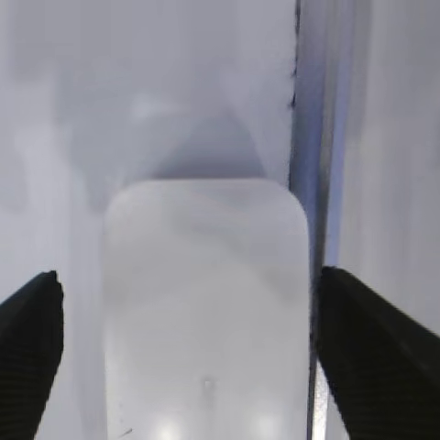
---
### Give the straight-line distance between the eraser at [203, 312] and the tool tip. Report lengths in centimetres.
approximately 2.2 cm

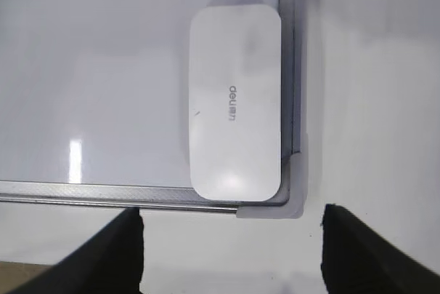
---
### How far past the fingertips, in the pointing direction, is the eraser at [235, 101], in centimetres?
approximately 13.0 cm

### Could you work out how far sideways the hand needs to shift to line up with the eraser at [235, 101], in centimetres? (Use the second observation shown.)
right by 0.6 cm

